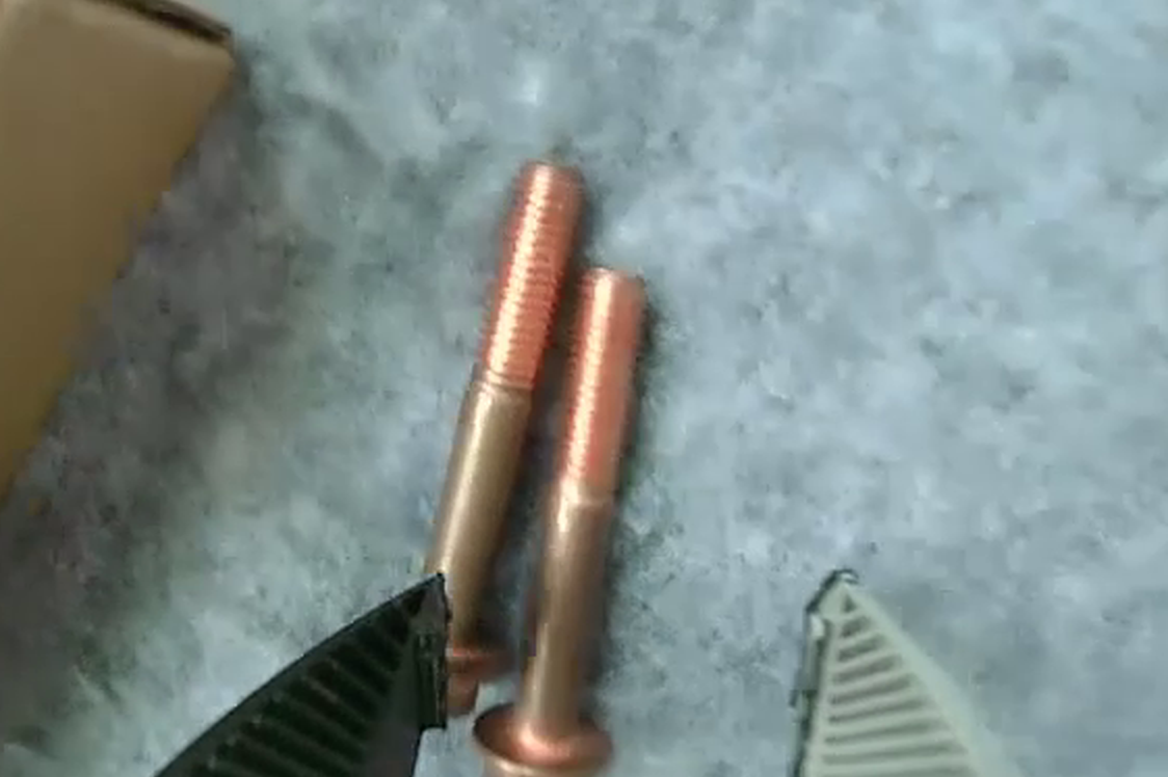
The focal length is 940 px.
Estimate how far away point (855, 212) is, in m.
0.120
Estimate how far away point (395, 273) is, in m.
0.129
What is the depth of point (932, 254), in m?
0.120
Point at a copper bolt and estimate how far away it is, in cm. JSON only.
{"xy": [541, 227], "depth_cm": 11.8}
